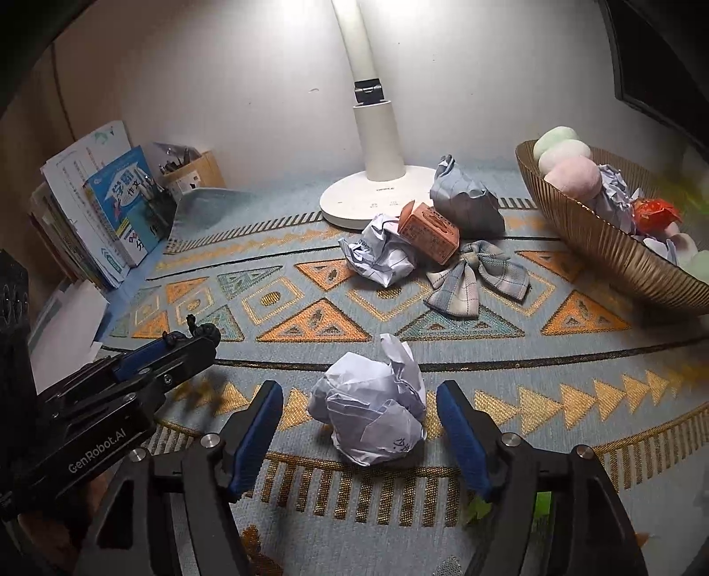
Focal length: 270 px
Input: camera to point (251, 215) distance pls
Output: 371 mm
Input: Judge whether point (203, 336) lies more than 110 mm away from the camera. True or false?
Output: True
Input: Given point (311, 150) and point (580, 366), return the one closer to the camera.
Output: Point (580, 366)
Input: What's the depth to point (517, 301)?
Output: 168 mm
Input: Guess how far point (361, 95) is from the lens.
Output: 234 mm
